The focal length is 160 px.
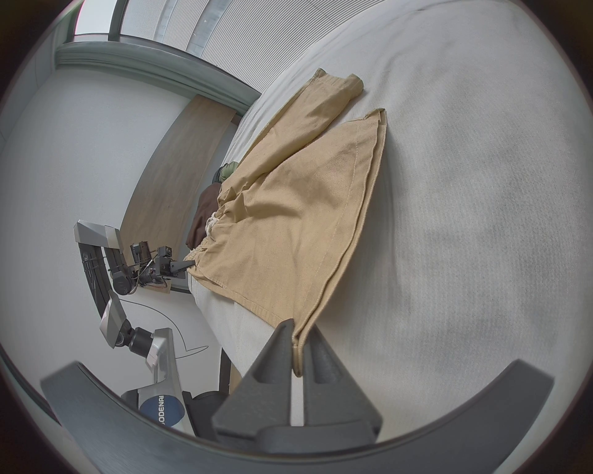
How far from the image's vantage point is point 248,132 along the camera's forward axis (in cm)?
63.1

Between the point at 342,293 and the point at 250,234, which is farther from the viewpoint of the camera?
the point at 250,234

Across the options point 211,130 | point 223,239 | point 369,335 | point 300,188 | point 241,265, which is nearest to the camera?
point 369,335

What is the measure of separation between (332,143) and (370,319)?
0.155m

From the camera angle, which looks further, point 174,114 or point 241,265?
point 174,114

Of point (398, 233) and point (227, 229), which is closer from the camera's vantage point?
point (398, 233)

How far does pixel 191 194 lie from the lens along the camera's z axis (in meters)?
0.923

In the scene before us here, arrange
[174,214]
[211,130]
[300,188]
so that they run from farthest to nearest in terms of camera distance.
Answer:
[211,130] > [174,214] > [300,188]

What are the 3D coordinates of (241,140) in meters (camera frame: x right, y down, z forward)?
(-0.278, -0.495, 0.712)

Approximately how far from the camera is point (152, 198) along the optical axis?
767mm

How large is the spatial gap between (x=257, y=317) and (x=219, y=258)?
0.153 metres

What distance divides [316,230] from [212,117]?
149.6 centimetres

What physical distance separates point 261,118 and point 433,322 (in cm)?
77.7

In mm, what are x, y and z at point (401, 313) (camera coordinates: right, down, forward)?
(67, 48, 85)

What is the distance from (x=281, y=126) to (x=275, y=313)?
384mm

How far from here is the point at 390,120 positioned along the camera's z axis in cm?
12.7

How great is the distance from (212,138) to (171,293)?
114.3 centimetres

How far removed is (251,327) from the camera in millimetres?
202

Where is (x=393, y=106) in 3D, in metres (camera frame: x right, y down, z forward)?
(0.105, -0.142, 0.125)

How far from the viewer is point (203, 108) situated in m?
0.980

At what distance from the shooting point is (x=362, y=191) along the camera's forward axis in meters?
0.105

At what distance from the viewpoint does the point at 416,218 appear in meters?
0.095

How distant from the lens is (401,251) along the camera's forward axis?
97mm
